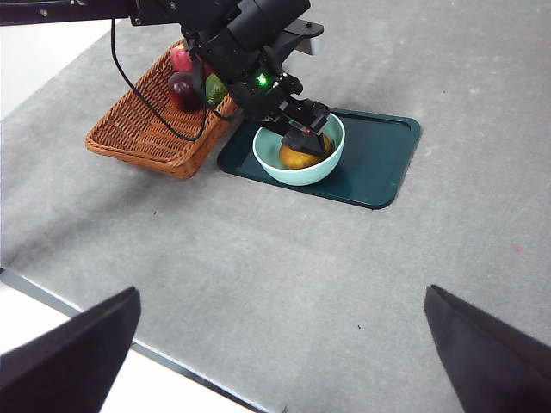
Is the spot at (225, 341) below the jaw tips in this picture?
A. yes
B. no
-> A.
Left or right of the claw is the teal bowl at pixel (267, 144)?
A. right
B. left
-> B.
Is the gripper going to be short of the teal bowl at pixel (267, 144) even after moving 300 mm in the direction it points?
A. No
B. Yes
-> B.
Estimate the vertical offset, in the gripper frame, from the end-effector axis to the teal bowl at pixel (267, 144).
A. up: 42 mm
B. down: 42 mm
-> B.
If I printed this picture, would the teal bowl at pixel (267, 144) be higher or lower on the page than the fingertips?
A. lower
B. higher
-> B.
